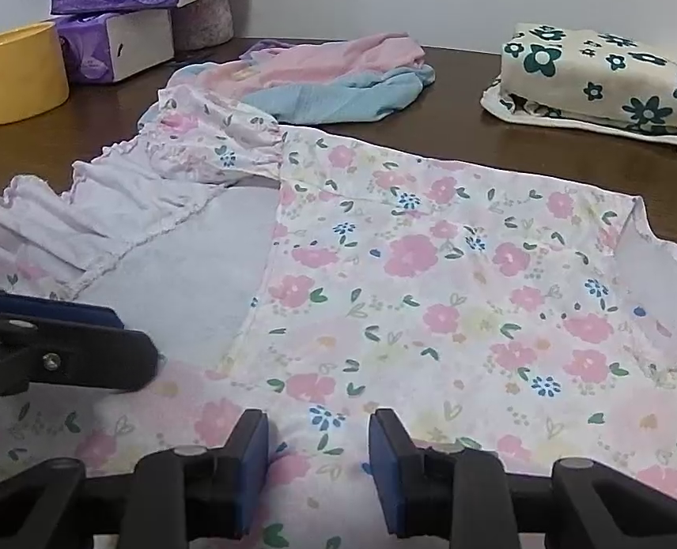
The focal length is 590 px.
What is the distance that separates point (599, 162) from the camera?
34.7 cm

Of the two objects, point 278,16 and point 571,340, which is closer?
point 571,340

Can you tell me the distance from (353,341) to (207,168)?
14.3 centimetres

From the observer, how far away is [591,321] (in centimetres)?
21.4

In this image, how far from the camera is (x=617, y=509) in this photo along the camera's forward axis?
7.6 centimetres

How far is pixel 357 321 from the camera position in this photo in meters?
0.219

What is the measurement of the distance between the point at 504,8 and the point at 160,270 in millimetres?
508

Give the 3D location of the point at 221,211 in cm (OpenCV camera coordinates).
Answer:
(-5.8, -3.2, 28.9)

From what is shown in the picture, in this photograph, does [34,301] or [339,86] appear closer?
[34,301]

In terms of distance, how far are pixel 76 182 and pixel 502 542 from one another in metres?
0.317

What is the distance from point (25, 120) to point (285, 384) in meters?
0.423

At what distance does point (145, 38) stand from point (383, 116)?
11.67 inches

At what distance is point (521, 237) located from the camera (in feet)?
0.852

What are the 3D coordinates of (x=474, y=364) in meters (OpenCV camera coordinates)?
(0.047, 0.031, 0.197)

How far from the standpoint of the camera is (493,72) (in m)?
0.523

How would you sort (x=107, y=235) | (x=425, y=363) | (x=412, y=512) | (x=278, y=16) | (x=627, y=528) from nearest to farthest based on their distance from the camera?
(x=627, y=528), (x=412, y=512), (x=425, y=363), (x=107, y=235), (x=278, y=16)

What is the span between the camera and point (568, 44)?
1.274ft

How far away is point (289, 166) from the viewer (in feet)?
0.970

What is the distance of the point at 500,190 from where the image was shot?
283 mm

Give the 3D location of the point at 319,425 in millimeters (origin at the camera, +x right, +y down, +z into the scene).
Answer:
(-6, 44, 168)

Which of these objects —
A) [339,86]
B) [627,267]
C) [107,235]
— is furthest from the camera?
[339,86]

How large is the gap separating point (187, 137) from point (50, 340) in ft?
0.699
